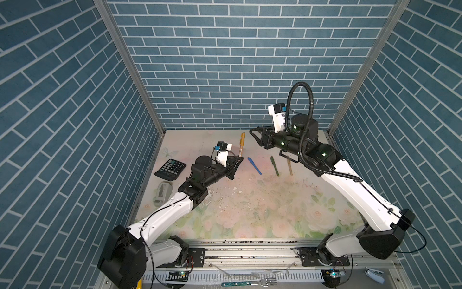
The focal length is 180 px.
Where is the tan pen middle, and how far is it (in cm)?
(288, 159), 55.0 cm
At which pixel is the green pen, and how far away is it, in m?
(272, 160), 1.073 m
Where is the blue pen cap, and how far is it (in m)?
(250, 160), 1.078 m
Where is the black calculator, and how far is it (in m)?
(170, 170), 1.007 m
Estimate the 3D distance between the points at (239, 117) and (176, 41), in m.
0.548
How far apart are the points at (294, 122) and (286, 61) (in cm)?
56.5
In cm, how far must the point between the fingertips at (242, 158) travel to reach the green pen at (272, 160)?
37.8
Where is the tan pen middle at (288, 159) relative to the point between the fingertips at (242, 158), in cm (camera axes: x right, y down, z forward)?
14.1, -0.9, -19.7
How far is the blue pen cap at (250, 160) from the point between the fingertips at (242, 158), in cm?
33.7
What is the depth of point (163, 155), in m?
1.102
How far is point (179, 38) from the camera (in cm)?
82.1
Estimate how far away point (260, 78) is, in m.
0.968
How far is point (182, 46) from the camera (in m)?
0.845
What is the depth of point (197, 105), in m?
1.106
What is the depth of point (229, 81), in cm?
98.0
